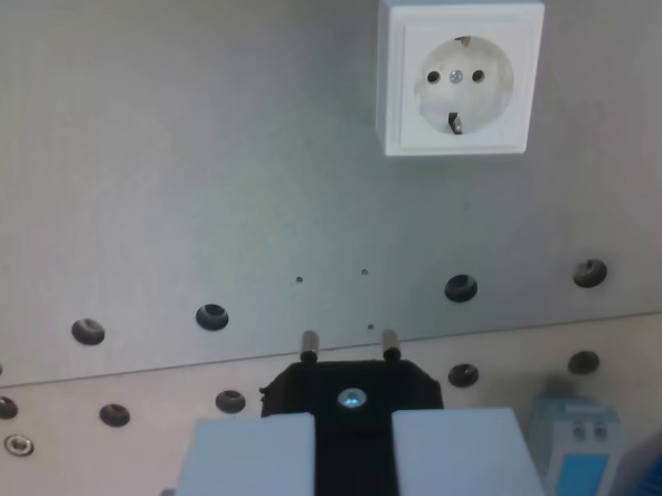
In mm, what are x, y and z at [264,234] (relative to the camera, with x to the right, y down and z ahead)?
(-35, -7, 358)

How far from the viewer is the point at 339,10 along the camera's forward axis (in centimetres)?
30.9

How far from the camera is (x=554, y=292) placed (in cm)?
37.6

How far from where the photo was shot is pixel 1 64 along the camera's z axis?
0.318 metres

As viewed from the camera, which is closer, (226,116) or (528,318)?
(226,116)

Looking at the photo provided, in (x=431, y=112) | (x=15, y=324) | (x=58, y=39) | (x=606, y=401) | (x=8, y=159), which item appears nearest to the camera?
(x=431, y=112)

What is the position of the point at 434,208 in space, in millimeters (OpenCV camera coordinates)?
(54, -21, 353)

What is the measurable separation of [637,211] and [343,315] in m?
0.165

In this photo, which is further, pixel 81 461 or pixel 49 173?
pixel 81 461

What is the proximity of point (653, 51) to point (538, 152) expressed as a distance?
6.7 centimetres

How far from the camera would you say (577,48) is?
0.318 metres

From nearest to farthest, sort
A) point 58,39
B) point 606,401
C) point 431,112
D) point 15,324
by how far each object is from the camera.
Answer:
point 431,112, point 58,39, point 15,324, point 606,401

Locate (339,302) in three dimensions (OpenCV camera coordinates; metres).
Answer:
(0.005, 0.030, 0.377)

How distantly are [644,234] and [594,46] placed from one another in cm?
10.6

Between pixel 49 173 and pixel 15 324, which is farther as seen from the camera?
pixel 15 324

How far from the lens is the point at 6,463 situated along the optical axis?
16.90 inches

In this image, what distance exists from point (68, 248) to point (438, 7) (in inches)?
8.83

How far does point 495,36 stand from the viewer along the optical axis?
0.872ft

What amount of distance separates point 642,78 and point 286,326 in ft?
0.726

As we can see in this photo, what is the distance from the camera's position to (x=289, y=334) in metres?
0.387

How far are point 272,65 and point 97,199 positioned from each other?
113 millimetres

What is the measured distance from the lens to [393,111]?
28.1cm

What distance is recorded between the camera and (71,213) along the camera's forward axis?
0.352m
